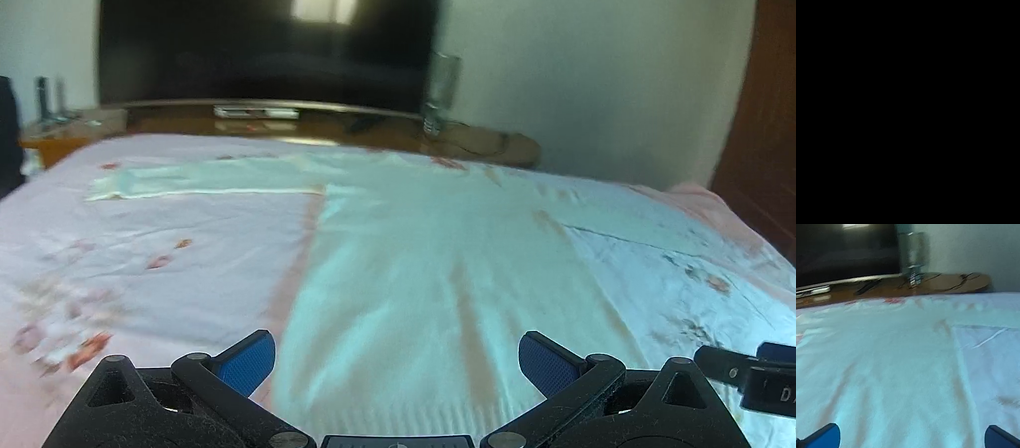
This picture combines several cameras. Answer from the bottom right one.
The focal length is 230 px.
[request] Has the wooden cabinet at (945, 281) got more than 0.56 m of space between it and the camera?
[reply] Yes.
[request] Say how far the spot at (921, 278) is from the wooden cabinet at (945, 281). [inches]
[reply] Around 5.6 in, point to point.
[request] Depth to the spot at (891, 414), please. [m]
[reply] 0.250 m or so.
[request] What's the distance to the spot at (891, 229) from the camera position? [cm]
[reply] 104.7 cm.
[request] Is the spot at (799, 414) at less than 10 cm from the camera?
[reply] No.
